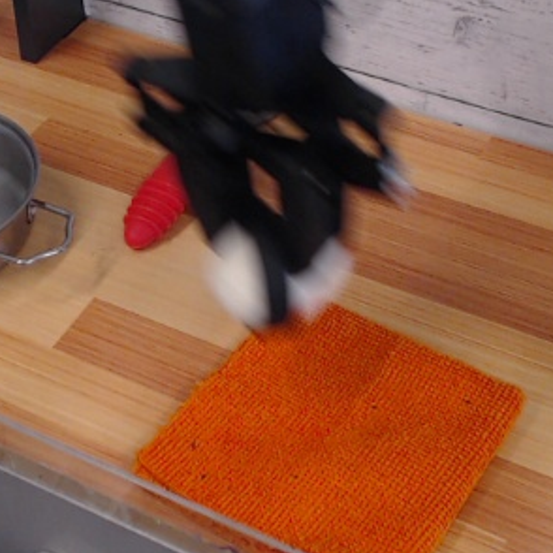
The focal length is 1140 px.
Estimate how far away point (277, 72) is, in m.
0.358
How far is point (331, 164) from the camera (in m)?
0.362
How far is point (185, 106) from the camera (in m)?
0.386
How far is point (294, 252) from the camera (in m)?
0.386
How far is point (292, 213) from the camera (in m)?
0.373
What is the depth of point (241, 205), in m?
0.414
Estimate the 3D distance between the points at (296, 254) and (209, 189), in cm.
3.8
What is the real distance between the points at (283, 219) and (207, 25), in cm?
6.9
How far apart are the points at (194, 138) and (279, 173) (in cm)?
3.6
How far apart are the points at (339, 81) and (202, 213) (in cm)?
7.3
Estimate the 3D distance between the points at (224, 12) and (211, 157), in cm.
6.4
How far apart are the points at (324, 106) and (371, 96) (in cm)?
1.5
